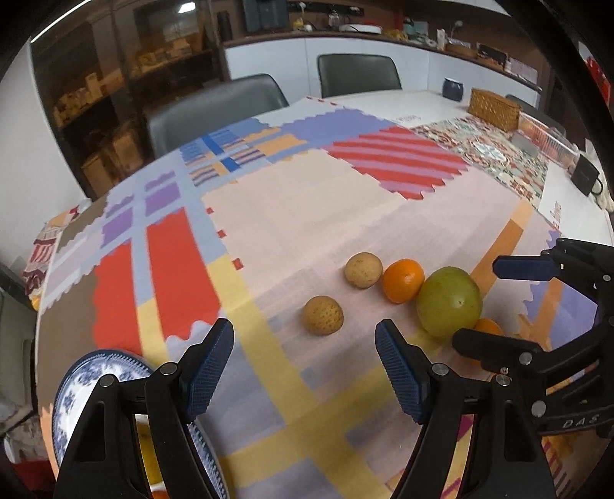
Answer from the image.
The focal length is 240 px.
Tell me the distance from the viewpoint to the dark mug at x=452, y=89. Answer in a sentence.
The depth of the dark mug at x=452, y=89 is 58.3 centimetres.
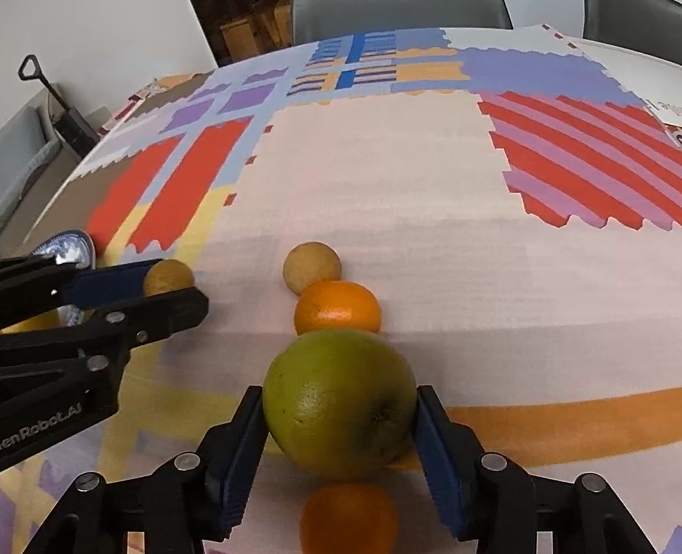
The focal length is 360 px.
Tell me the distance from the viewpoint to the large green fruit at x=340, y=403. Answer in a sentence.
The depth of the large green fruit at x=340, y=403 is 8.6 centimetres.
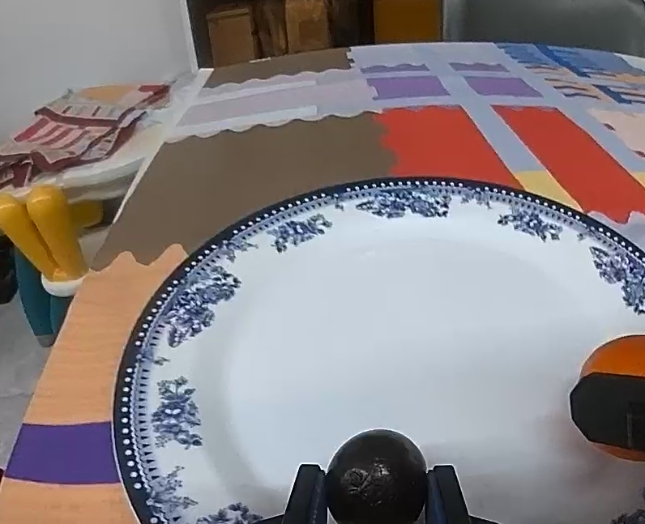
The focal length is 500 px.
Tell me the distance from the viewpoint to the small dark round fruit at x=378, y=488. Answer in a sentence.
The depth of the small dark round fruit at x=378, y=488 is 10.2 centimetres.
